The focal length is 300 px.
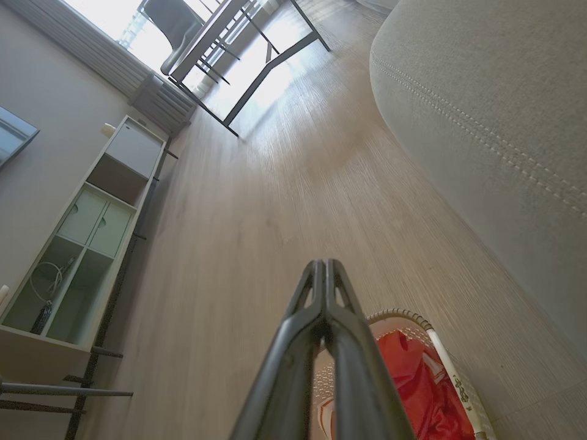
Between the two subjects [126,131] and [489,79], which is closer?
[489,79]

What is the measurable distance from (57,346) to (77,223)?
0.61 m

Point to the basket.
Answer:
[451, 372]

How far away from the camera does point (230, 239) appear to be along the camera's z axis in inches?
48.20

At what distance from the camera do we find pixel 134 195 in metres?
2.19

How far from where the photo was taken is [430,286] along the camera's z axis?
52.8cm

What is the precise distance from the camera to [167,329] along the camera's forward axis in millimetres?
1245

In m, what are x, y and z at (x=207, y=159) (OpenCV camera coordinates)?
(-0.557, -0.399, 2.026)

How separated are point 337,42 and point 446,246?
127.3 centimetres

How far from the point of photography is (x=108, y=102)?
3080 millimetres

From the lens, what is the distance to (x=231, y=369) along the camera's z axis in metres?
0.83

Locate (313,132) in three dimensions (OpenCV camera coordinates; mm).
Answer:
(78, -337, 1159)

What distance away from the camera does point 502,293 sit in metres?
0.44

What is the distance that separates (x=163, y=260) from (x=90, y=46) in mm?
2672

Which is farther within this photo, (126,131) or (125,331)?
(126,131)

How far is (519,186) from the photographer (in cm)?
20.1

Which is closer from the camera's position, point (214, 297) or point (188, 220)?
point (214, 297)

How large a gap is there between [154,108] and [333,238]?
302.9cm
